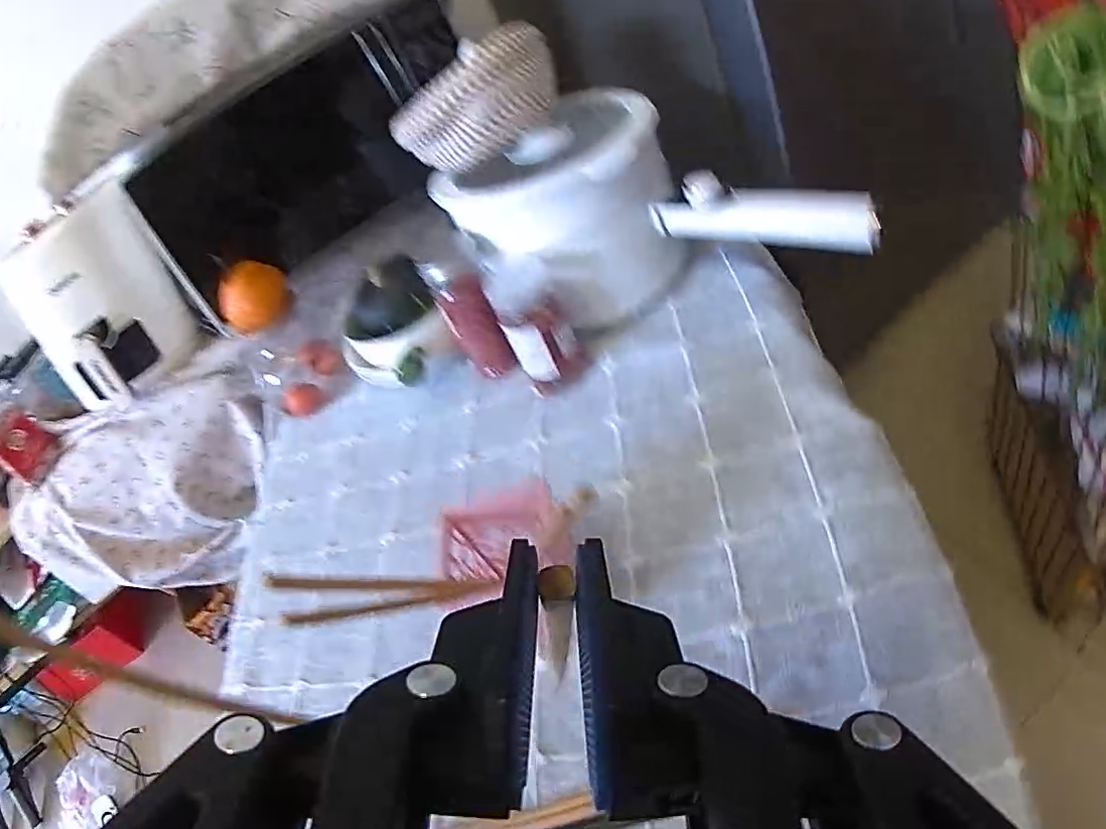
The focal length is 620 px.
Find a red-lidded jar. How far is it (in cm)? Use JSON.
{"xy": [548, 349], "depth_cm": 56.0}
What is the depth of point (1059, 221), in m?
0.273
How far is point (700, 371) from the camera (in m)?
0.550
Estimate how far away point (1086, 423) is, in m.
0.374
